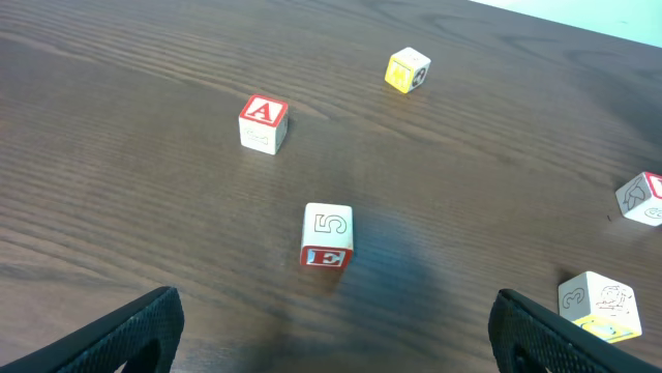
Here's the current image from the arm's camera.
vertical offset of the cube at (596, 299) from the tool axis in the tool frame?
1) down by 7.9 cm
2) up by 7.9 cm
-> 1) down by 7.9 cm
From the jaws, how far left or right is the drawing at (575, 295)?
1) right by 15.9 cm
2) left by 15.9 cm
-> 1) right by 15.9 cm
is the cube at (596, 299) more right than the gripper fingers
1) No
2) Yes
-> 2) Yes
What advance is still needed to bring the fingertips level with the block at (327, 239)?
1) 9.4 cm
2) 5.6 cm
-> 1) 9.4 cm
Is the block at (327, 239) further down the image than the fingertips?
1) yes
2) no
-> 2) no
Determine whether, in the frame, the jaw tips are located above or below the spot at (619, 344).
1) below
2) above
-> 2) above
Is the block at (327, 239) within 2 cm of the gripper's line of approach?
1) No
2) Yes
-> 1) No
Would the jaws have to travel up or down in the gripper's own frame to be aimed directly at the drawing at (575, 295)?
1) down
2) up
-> 1) down
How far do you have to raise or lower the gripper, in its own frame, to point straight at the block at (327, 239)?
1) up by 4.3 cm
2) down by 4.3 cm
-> 2) down by 4.3 cm
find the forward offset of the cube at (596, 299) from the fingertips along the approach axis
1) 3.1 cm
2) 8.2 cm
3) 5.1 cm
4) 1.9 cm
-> 2) 8.2 cm
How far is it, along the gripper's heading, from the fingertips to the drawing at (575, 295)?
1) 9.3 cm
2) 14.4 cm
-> 1) 9.3 cm
